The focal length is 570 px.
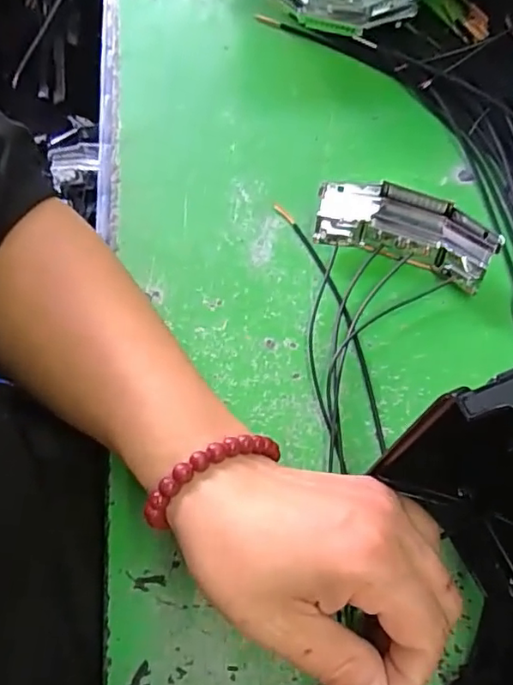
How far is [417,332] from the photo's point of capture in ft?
1.003

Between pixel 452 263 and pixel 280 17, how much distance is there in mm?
212

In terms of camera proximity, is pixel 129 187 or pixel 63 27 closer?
pixel 129 187

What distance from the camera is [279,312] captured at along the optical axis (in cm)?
32.2

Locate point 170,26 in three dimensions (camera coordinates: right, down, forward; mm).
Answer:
(-56, -213, 423)

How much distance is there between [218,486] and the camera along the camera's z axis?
221mm

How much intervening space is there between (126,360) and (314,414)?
9.8 centimetres

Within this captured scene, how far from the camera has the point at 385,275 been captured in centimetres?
31.9

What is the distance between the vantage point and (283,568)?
0.634 feet

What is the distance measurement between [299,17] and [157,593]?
1.172ft

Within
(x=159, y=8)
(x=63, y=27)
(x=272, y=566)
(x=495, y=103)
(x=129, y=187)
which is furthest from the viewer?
(x=63, y=27)

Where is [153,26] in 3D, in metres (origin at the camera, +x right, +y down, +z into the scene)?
(-0.068, -0.213, 0.424)

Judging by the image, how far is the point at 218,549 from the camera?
8.15 inches

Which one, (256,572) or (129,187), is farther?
(129,187)

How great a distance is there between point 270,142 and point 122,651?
11.77 inches

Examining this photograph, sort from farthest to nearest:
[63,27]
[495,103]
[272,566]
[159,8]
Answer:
1. [63,27]
2. [159,8]
3. [495,103]
4. [272,566]

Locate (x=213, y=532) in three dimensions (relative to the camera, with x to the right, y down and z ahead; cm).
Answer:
(-1.6, 7.1, 21.0)

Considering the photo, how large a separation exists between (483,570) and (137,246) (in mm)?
261

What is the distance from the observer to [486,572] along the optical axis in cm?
24.9

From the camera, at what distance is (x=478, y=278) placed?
0.298 metres

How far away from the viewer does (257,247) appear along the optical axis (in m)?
0.341

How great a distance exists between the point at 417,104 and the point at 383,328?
0.508ft

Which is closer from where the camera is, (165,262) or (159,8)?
(165,262)
